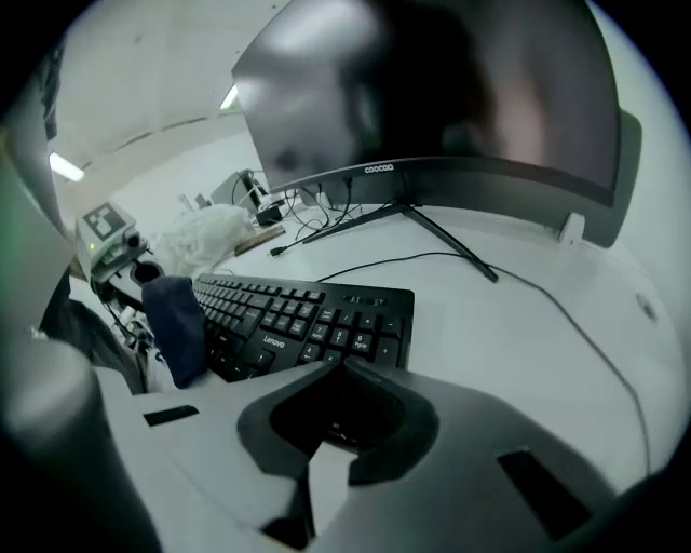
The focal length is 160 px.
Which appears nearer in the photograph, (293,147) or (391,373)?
(391,373)

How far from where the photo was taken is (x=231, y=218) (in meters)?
0.394

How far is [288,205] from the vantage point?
0.565m

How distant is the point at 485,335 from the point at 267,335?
203 mm

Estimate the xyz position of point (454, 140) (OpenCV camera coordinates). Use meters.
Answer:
(0.122, -0.154, 0.130)

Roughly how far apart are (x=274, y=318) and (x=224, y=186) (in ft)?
3.630

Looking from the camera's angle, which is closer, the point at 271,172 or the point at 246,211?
the point at 271,172

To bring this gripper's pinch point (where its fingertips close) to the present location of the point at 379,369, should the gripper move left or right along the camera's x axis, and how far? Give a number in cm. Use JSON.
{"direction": "right", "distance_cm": 2.7}

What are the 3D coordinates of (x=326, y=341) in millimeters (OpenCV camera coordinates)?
(-15, 53, 128)

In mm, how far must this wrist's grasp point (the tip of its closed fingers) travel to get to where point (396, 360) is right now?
46

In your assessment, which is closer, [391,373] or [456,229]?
[391,373]

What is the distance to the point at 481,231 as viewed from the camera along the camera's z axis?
22.4cm

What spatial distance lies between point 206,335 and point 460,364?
276 millimetres

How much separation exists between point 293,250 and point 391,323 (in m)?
0.262

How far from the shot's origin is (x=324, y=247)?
0.972ft

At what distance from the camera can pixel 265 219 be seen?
1.705 ft

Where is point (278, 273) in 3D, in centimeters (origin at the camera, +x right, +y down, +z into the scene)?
(-11.6, -0.7, 27.0)

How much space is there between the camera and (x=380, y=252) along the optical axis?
0.240 metres

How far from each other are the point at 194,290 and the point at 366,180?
1.467 feet

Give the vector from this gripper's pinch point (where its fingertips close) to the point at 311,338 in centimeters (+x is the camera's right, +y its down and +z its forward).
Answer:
(-2.2, -0.2, 2.6)

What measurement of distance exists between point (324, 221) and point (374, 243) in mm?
189

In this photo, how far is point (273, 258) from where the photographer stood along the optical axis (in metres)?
0.320

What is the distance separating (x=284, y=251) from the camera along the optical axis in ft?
1.090

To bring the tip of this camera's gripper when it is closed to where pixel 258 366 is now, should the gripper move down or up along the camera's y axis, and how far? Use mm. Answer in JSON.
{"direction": "down", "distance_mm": 25}

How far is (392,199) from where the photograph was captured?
34.1 cm

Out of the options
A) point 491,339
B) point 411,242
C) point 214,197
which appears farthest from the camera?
point 214,197

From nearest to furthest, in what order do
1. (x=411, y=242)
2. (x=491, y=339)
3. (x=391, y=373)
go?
1. (x=391, y=373)
2. (x=491, y=339)
3. (x=411, y=242)
